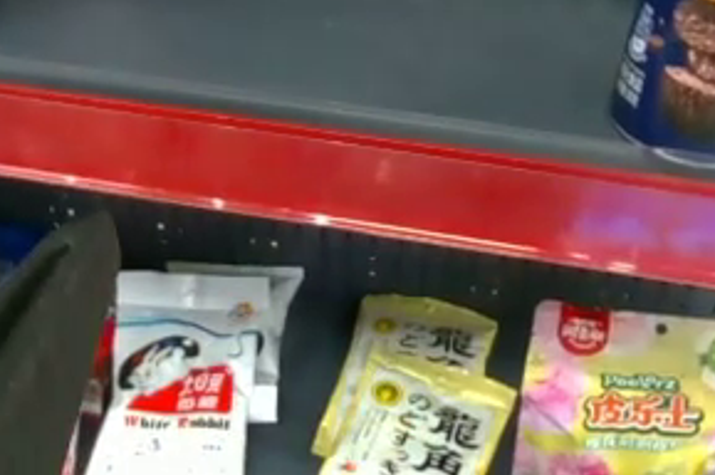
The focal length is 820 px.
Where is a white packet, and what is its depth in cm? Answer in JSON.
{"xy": [164, 463], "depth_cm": 67.7}
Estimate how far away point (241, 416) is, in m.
0.697
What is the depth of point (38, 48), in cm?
36.7
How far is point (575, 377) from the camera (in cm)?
57.9
